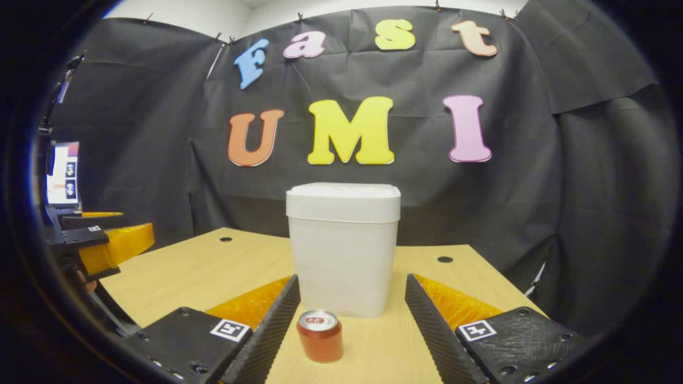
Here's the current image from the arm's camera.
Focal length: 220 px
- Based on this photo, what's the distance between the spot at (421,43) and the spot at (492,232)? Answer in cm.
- Roughly 98.6 centimetres in a straight line.
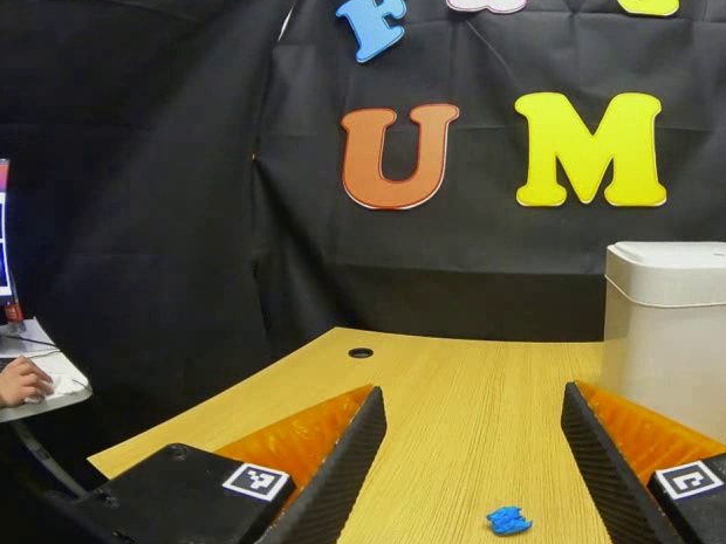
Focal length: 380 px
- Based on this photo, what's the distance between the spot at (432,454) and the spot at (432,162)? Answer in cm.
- Roughly 65.3 centimetres in a straight line.
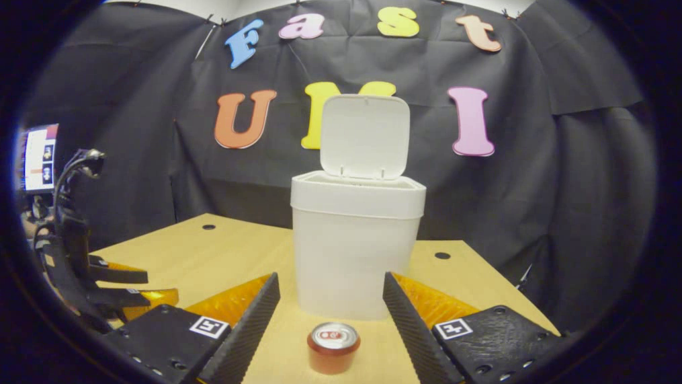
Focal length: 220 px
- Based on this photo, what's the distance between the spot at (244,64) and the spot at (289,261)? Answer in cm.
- Roughly 102.0 centimetres in a straight line.
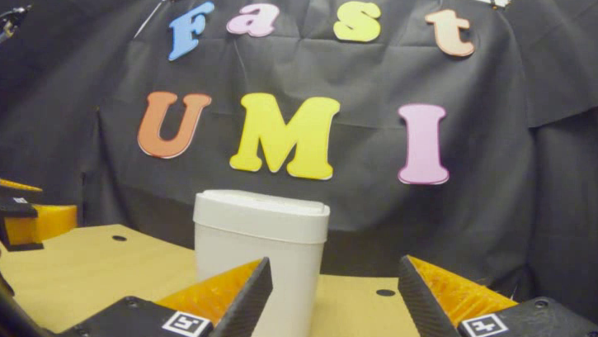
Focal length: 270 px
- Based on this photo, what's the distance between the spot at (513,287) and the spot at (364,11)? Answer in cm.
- Roughly 140.2 centimetres in a straight line.
